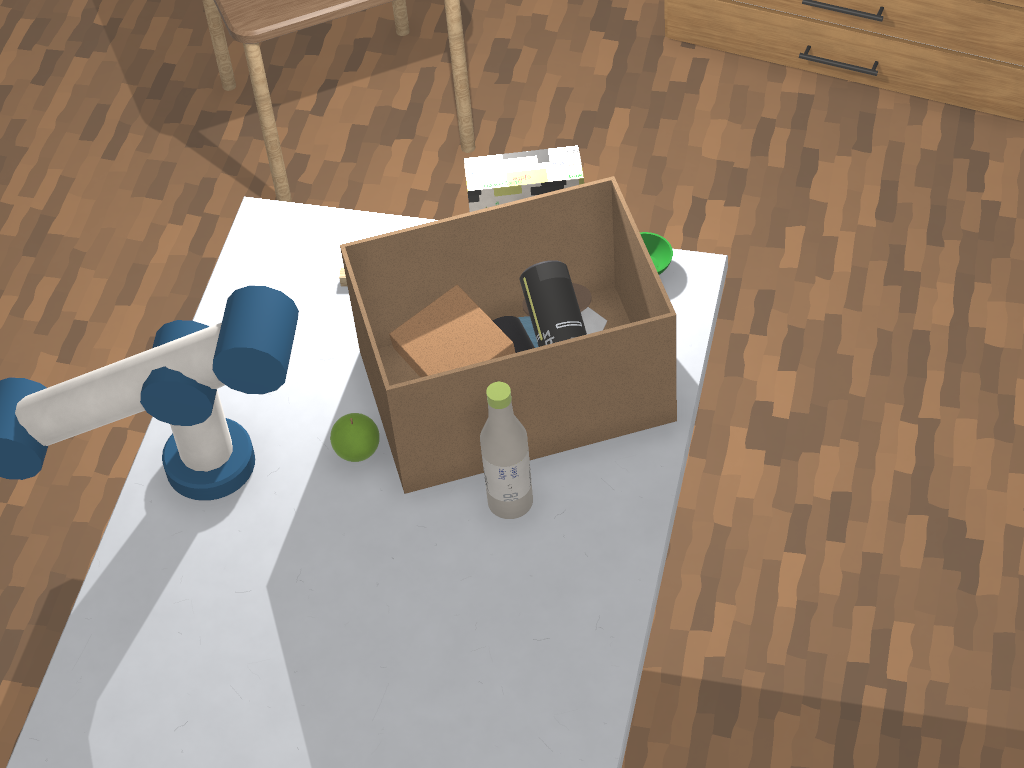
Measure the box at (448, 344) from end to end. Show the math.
True span ≈ 12.1 cm
Opposite edges: (414, 370), (487, 317)
Apparent span = √((487 - 414)² + (370 - 317)²) = 90 px
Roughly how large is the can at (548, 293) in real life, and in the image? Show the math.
True span ≈ 11.2 cm
Opposite edges: (540, 262), (562, 340)
Apparent span = √((562 - 540)² + (340 - 262)²) = 81 px
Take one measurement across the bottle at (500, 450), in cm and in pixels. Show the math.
True span ≈ 5.8 cm
Opposite edges: (481, 452), (527, 448)
Apparent span = √((527 - 481)² + (452 - 448)²) = 46 px
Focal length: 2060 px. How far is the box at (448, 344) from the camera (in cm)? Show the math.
Depth = focal length · true span / apparent span = 2060 · 12.1 / 90 = 277.0 cm
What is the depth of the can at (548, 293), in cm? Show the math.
Depth = focal length · true span / apparent span = 2060 · 11.2 / 81 = 284.8 cm
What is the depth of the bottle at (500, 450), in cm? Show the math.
Depth = focal length · true span / apparent span = 2060 · 5.8 / 46 = 259.7 cm
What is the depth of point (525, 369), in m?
2.603
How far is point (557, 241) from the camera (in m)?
2.823
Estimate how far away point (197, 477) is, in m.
2.724
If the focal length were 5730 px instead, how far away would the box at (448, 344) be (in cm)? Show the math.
Depth = focal length · true span / apparent span = 5730 · 12.1 / 90 = 770.4 cm
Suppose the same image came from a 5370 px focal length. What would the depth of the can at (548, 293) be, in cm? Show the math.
Depth = focal length · true span / apparent span = 5370 · 11.2 / 81 = 742.5 cm
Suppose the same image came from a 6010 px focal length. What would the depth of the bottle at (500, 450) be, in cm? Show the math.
Depth = focal length · true span / apparent span = 6010 · 5.8 / 46 = 757.8 cm
